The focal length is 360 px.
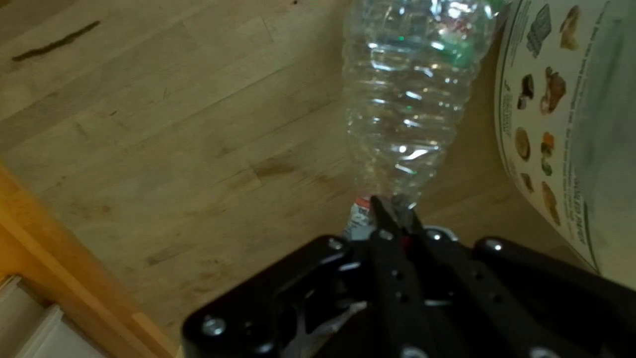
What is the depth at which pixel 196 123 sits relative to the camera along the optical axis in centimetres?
34.0

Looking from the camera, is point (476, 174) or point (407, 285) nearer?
point (407, 285)

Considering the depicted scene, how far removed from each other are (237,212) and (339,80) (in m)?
0.17

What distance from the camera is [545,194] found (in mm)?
288

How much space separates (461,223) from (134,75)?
14.32 inches

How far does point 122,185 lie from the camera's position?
364 millimetres

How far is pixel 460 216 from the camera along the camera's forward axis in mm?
407

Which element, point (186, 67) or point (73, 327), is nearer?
point (186, 67)

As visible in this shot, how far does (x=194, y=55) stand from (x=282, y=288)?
0.902 feet

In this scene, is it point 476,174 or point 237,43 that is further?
point 476,174

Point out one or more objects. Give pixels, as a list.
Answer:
- label (358,220)

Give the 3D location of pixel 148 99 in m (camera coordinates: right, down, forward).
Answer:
(-0.155, -0.073, 0.329)

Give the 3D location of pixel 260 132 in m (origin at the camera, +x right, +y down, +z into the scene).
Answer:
(-0.058, -0.046, 0.348)

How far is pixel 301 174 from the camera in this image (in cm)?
37.1

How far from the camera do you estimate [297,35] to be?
31.3cm

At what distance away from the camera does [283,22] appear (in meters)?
0.31

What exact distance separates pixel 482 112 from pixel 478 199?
0.322 feet

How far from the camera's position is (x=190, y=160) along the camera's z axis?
1.169ft
